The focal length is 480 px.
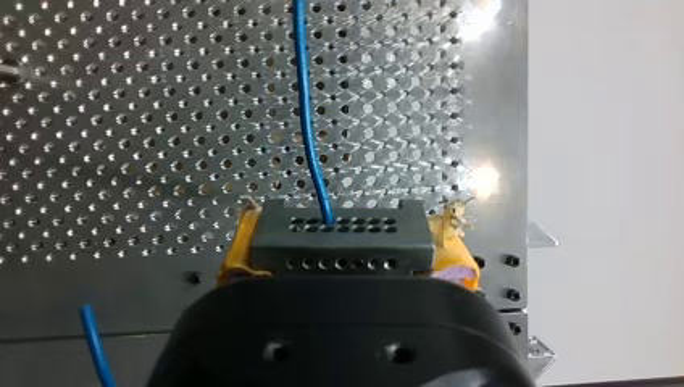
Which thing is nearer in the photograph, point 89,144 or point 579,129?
point 89,144

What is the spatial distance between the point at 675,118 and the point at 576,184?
0.105 meters

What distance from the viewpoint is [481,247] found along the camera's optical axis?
0.418 meters

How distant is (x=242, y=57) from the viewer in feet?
1.285

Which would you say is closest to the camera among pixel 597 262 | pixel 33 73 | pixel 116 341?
pixel 33 73

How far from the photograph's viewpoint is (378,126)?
40.3 cm

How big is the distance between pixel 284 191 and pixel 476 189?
16.3 cm

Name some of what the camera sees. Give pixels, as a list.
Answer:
- blue cable (307, 121)
- grey connector (337, 231)

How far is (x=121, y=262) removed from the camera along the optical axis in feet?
1.334

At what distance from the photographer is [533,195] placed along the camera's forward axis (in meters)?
0.425

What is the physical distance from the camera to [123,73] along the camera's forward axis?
15.32 inches

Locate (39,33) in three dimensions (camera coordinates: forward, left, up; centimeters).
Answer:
(38.3, 23.8, 13.1)

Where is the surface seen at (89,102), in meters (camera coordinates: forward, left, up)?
(0.391, 0.202, 0.078)

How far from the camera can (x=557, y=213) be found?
43.1 cm

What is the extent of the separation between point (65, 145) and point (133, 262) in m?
0.109

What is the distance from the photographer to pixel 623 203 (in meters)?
0.434

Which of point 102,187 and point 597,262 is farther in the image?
point 597,262

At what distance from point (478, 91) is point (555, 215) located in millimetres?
132
